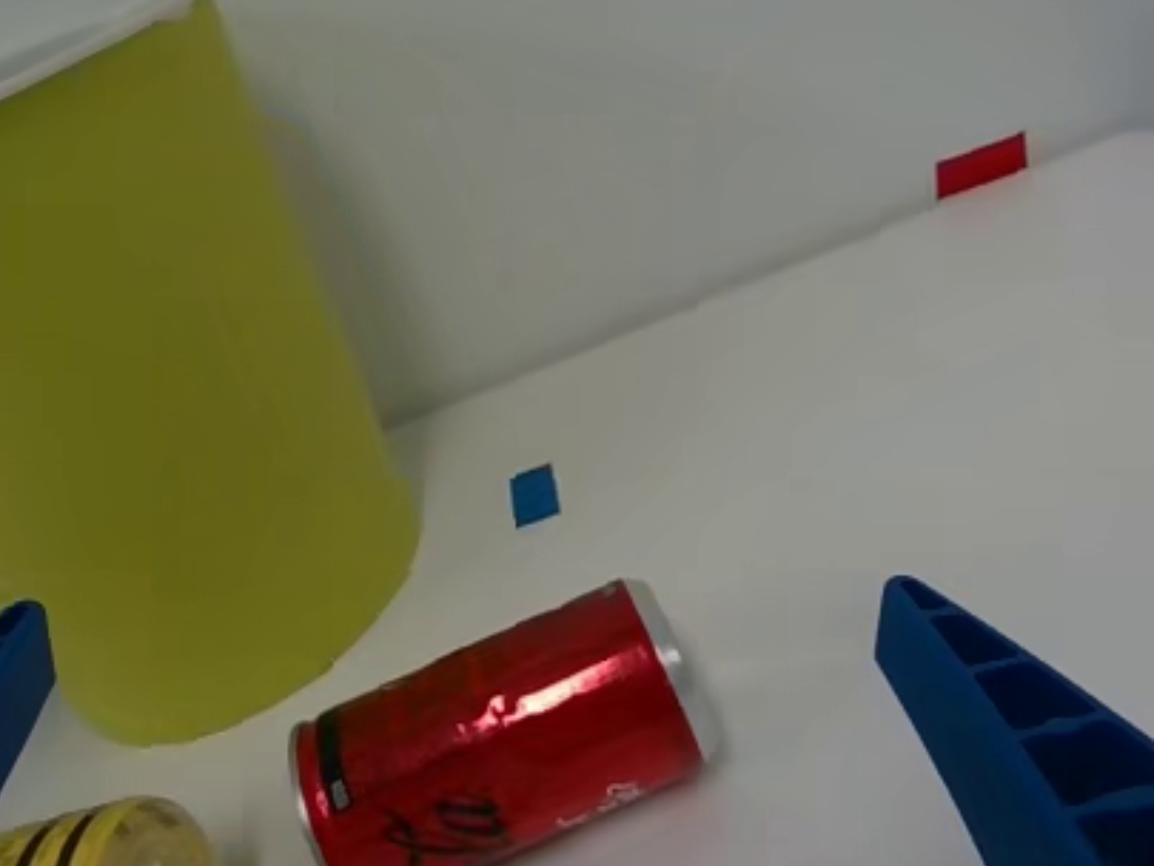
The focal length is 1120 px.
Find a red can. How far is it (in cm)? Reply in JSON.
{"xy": [605, 699], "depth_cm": 27.9}
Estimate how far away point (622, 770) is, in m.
0.280
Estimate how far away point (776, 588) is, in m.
0.350
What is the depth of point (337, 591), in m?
0.407
